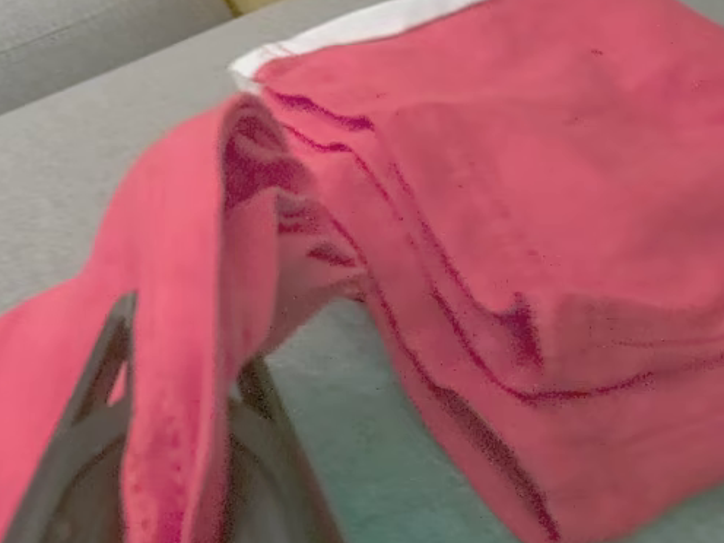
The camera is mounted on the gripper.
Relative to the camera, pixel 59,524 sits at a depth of 2.5 in.
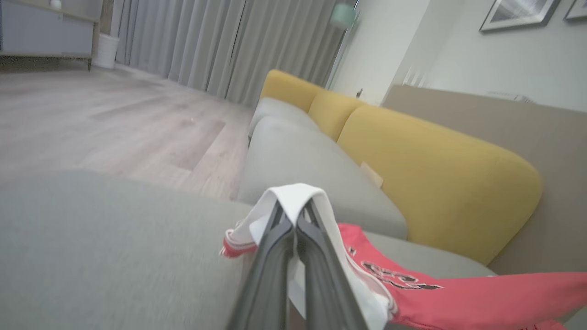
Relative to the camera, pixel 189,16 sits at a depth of 119.9 in.
